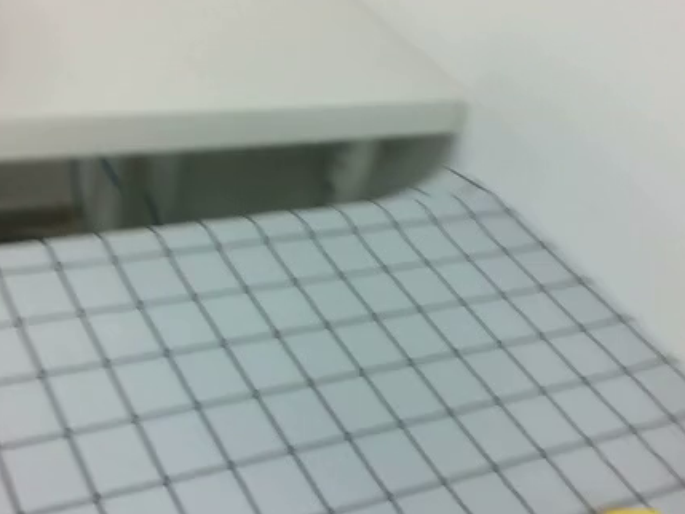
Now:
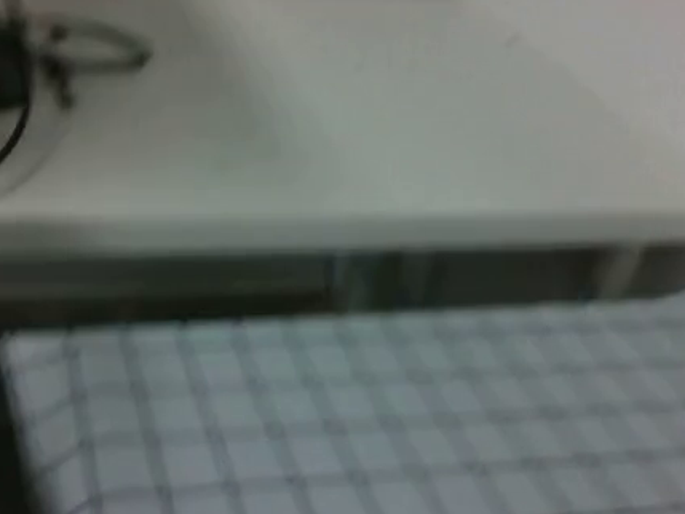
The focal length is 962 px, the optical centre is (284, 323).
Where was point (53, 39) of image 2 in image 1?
out of view
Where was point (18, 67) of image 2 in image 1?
out of view
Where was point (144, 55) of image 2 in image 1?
out of view
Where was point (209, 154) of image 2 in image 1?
out of view
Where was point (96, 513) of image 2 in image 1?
out of view
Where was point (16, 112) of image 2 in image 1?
out of view
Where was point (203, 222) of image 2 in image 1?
out of view
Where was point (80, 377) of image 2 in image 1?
out of view
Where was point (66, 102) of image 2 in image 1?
out of view
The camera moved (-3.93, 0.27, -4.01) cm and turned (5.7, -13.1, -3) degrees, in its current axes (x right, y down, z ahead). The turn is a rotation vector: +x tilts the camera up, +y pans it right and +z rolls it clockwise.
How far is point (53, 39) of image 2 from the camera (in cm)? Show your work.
Match in image 1: out of view, so can't triangulate
Estimated depth ≈ 87.8 cm
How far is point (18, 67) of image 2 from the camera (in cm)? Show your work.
Match in image 1: out of view, so can't triangulate
Estimated depth ≈ 76.9 cm
